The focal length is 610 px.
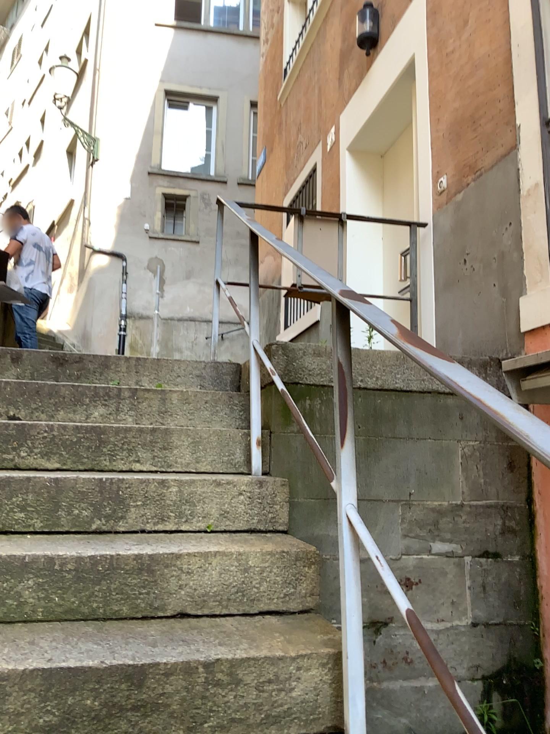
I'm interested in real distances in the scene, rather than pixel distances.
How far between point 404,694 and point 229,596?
1077mm

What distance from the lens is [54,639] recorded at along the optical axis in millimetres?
1303

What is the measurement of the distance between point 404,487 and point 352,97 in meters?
3.44

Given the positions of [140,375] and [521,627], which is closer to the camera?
[521,627]

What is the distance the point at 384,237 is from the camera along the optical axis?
499cm

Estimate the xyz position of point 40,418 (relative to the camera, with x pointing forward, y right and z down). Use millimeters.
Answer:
(2271, -881, 200)

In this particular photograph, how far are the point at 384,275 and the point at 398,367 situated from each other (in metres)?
2.62

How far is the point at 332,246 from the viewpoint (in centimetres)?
341

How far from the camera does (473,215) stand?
9.96 feet

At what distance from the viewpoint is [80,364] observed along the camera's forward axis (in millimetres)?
2695

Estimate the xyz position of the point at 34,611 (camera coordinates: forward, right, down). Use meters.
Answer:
(1.45, -0.58, 0.59)

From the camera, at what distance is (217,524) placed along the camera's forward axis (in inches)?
74.9

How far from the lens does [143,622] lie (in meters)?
1.46

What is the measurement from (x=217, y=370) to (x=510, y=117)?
1756 mm

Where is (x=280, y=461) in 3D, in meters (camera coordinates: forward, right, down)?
(2.29, 0.02, 0.36)

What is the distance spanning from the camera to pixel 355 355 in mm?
2426

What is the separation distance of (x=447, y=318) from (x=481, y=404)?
2702 millimetres

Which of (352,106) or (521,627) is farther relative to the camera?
(352,106)

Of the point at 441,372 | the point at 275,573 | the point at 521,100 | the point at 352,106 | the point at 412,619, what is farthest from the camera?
the point at 352,106

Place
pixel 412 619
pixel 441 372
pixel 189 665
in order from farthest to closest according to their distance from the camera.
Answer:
1. pixel 189 665
2. pixel 412 619
3. pixel 441 372

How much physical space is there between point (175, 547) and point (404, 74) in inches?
143

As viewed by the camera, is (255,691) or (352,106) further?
(352,106)

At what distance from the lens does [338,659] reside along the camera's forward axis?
4.34 feet
